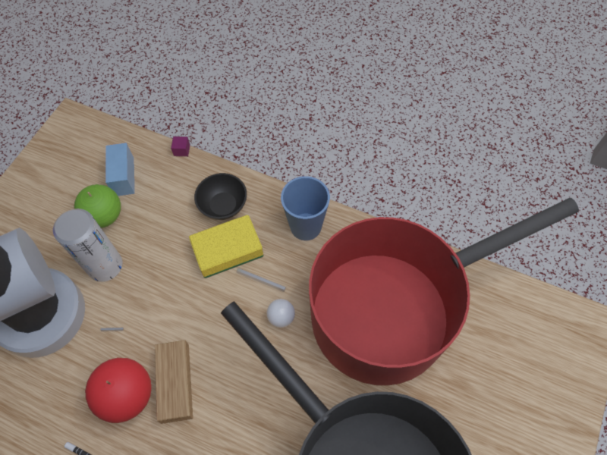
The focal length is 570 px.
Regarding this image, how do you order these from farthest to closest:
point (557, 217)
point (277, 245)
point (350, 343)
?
point (277, 245) > point (350, 343) > point (557, 217)

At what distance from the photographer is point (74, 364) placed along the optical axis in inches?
31.06

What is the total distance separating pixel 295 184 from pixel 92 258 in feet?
0.972

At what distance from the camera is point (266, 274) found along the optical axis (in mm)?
847

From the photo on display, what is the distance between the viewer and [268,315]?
2.579 ft

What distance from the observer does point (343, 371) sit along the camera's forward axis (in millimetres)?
770

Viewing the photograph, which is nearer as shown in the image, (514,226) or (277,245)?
(514,226)

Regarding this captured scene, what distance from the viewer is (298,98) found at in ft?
7.003

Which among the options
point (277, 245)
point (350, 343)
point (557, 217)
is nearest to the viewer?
point (557, 217)

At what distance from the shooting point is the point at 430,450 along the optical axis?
0.729 m

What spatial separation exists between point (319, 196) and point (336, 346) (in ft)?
0.802

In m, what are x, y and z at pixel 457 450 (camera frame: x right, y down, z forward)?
(0.177, 0.255, 0.654)

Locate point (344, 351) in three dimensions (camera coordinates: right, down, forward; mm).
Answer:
(48, 147, 676)

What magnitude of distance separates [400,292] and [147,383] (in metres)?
0.368

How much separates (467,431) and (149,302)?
0.471 meters

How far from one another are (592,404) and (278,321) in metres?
0.432

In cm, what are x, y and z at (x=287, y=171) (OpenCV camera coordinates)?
(-5.7, -19.4, 198.6)

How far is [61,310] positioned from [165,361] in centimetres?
16.4

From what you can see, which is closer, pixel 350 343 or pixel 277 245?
pixel 350 343

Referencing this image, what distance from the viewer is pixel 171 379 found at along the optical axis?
752 mm

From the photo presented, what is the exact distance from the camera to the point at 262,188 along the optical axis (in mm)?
915

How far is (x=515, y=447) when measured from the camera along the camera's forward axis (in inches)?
28.86
